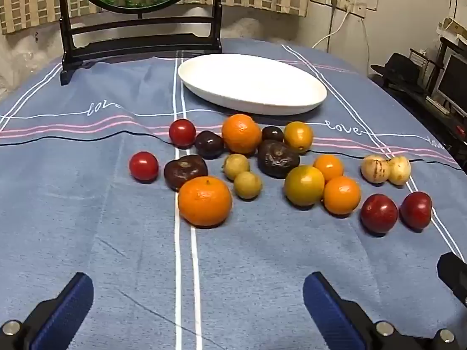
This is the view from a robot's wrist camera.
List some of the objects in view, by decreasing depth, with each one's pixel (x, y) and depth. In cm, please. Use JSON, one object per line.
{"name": "white oval plate", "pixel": [244, 83], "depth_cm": 43.1}
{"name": "red cherry tomato", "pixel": [182, 132], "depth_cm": 28.3}
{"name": "small yellow-green fruit", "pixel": [234, 164], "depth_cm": 24.7}
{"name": "red cherry tomato", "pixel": [143, 166], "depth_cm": 24.3}
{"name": "small yellow-green fruit", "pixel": [248, 185], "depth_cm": 23.0}
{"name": "red cherry tomato", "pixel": [378, 214], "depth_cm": 19.7}

